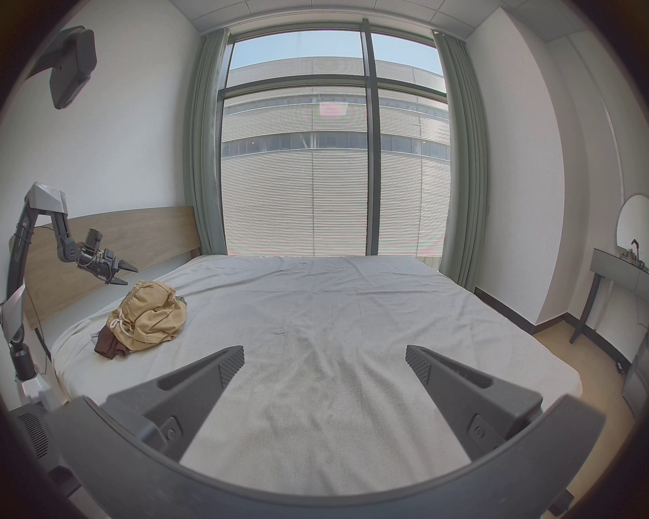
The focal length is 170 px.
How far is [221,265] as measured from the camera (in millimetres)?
1208

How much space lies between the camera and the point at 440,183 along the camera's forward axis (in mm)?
1342

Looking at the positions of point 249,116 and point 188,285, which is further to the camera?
point 249,116

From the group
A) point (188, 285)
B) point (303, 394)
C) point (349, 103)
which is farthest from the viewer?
point (349, 103)

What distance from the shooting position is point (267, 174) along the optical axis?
1.435 meters

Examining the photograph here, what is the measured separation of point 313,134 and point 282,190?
578mm

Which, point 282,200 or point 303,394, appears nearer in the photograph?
point 303,394

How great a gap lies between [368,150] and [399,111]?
1.682ft

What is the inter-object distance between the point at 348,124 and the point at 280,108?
0.659 metres

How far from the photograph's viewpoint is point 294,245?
1.582 metres

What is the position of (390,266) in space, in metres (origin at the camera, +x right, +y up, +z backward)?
(0.460, -0.048, -1.175)

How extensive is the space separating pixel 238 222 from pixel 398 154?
61.80 inches

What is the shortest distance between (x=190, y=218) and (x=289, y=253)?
3.209ft

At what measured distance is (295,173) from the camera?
4.714 feet

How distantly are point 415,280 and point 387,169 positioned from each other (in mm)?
974

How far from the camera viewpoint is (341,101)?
1270 mm

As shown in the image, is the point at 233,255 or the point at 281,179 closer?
the point at 281,179

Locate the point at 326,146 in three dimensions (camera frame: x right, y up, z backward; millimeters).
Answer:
(19, 994, -1381)

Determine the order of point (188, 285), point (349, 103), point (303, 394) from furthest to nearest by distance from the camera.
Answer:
point (349, 103) → point (188, 285) → point (303, 394)

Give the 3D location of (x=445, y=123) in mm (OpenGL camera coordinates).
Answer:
(1164, 1305, -1199)

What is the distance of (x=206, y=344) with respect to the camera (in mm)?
462

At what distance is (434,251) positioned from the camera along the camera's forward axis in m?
1.490

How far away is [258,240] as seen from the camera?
1.562 metres
